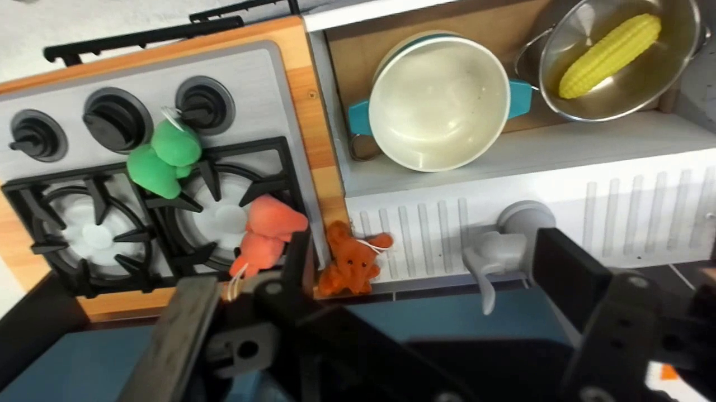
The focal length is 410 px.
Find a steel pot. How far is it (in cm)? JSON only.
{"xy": [665, 84], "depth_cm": 35.8}
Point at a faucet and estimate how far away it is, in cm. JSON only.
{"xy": [526, 217], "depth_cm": 35.9}
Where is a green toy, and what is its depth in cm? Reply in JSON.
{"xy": [162, 162], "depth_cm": 32.4}
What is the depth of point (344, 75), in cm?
41.4
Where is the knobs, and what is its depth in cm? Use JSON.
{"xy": [203, 106], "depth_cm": 32.3}
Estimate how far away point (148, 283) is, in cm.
40.8
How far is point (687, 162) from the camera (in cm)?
34.2
